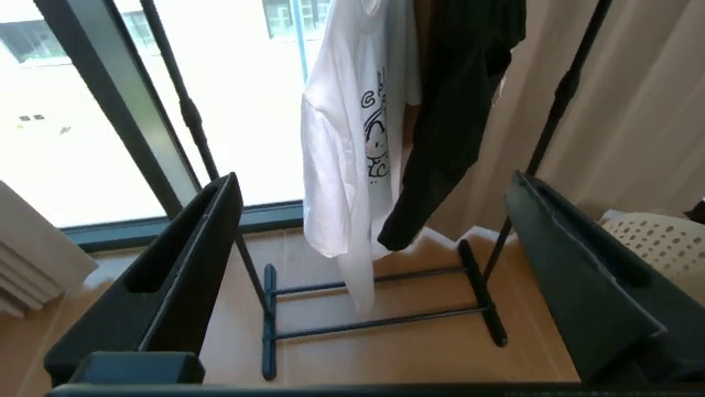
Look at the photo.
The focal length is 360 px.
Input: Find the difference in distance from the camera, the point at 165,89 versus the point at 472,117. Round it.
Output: The gap is 69 centimetres.
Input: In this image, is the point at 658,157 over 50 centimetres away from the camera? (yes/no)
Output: Yes.
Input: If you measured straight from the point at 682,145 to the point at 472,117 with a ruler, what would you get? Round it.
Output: My estimate is 116 centimetres.
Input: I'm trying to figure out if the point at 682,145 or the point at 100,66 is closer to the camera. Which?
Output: Closer: the point at 100,66
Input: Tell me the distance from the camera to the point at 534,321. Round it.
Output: Depth: 118 centimetres.
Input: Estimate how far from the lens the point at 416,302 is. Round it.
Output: About 125 centimetres.
